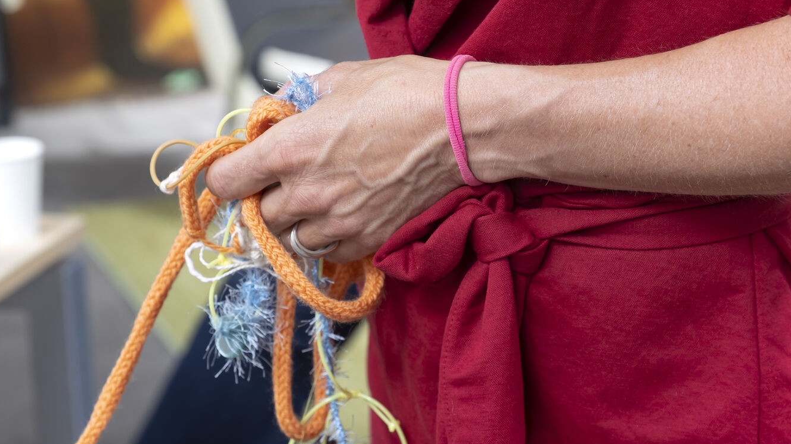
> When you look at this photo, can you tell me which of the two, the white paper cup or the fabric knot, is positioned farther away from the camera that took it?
The white paper cup
